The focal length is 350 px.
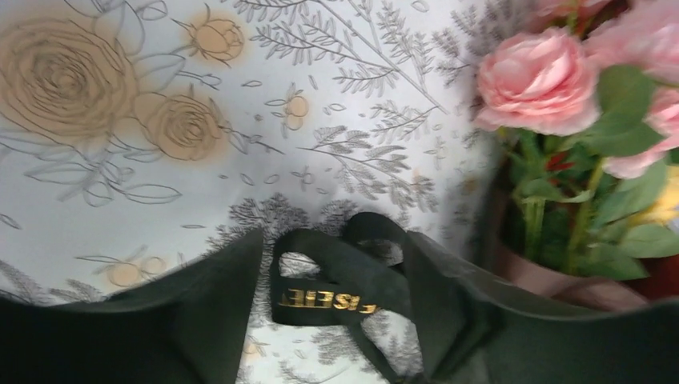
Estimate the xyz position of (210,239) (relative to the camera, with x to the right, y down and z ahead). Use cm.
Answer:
(-6.1, 2.0, 16.0)

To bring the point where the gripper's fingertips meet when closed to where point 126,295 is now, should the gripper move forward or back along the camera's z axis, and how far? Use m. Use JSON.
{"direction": "back", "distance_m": 0.071}

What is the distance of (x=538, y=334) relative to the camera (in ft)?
0.166

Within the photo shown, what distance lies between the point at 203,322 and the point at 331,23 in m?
0.144

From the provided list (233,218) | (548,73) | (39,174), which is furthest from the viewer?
(548,73)

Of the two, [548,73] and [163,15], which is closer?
[163,15]

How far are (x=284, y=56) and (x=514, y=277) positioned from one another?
17.7cm

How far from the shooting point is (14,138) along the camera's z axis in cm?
11.6

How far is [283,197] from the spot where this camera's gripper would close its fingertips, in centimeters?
4.1

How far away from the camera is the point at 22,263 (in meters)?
0.125

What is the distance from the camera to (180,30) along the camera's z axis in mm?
134

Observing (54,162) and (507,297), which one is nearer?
(507,297)

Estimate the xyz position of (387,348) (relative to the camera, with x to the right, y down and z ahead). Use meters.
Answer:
(0.033, 0.109, 0.245)

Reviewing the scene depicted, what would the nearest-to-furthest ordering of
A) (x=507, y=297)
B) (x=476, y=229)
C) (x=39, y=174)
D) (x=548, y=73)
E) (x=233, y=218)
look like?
(x=507, y=297) < (x=39, y=174) < (x=233, y=218) < (x=548, y=73) < (x=476, y=229)

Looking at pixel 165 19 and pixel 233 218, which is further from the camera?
pixel 233 218

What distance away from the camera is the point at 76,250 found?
13.3cm

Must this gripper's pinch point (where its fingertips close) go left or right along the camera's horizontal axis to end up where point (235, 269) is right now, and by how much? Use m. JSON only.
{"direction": "left", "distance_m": 0.031}

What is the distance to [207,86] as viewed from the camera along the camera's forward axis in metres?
0.144

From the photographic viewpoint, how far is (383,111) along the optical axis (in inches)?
7.63

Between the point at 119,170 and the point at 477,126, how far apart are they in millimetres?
212

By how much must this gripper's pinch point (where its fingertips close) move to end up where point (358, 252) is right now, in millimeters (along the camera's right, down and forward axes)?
(11, 12, 36)

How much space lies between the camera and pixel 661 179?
0.258 metres

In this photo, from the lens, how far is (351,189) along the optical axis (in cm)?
19.5

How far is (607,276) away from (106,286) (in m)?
0.337

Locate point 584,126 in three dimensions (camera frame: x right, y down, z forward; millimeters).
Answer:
(139, -40, 195)

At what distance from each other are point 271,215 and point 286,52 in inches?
3.07

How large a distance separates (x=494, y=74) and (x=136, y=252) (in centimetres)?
21.1
